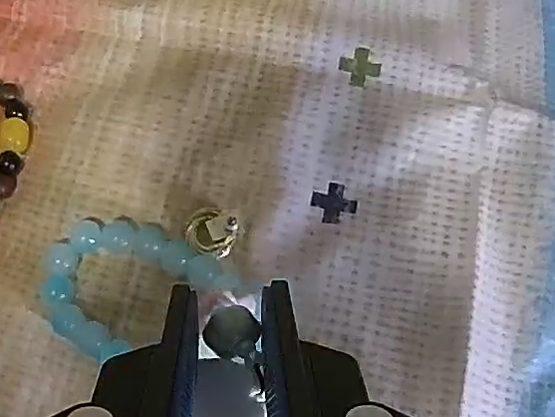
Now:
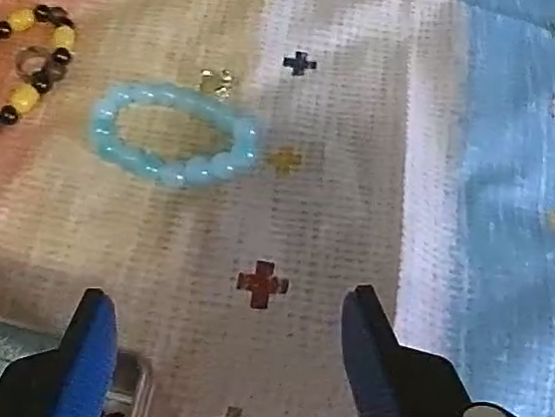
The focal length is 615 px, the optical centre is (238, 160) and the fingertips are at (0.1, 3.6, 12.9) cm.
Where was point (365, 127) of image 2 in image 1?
[416, 313]
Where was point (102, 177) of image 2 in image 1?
[55, 360]
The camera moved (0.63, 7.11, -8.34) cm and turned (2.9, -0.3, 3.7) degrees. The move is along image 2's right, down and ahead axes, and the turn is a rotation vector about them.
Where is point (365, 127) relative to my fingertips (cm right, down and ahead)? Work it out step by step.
Same point in image 1: (416, 313)
Lens distortion: significant, but it mostly cancels in the depth
Without the rotation = (416, 313) rotated by (-2.9, 0.3, -3.7) degrees = (433, 335)
Shift in y = 335 - 127 = 208 px
Pixels from centre = 335 - 160 = 175 px
Depth = (focal length × move down - pixels from centre × move ahead) / shift = (615 × 7.11 - 175 × (-8.34)) / 208 = (4372.65 - (-1459.5)) / 208 = 5832.15 / 208 = 28.0 cm
Right of the camera = (x - centre x) × depth / focal length = (365 - 238) × 28.0 / 615 = 5.8 cm
Down from the camera = (y - centre y) × depth / focal length = (127 - 160) × 28.0 / 615 = -1.5 cm
Offset = (right, down, depth) - fingertips = (5.8, -1.5, 28.0) - (0.1, 3.6, 12.9) = (5.7, -5.1, 15.1) cm
If I closed now, would that point be between the fingertips? no
